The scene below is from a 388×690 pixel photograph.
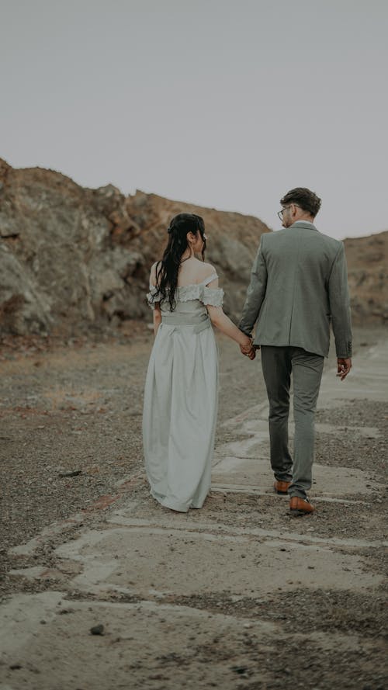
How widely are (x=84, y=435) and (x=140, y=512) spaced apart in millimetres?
3493

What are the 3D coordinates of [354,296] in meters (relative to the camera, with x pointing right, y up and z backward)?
(9.32, 2.80, -45.16)

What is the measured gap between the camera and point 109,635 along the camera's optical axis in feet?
10.7

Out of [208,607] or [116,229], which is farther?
[116,229]

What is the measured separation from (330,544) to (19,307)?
17.5 m

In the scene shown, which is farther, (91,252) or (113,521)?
(91,252)

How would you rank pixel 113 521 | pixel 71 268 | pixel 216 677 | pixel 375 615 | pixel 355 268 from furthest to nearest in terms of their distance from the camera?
pixel 355 268 > pixel 71 268 > pixel 113 521 > pixel 375 615 > pixel 216 677

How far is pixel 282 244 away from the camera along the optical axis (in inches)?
207

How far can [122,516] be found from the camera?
4.97 m

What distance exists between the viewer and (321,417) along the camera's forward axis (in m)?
9.56

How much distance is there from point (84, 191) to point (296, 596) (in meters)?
23.6

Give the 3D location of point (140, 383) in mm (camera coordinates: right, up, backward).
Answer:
(-947, -668, -13633)

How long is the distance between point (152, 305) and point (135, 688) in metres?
3.24

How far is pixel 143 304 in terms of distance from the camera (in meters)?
27.3

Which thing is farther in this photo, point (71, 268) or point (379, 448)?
point (71, 268)

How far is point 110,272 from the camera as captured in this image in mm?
26172

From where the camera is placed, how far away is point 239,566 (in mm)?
4102

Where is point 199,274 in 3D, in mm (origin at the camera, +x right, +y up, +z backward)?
(35, 492, -5406)

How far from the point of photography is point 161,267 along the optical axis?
5398 mm

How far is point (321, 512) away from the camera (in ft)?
16.9

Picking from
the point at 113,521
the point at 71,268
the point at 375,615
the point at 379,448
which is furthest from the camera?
the point at 71,268

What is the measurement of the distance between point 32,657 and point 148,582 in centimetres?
90

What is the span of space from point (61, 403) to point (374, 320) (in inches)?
1292
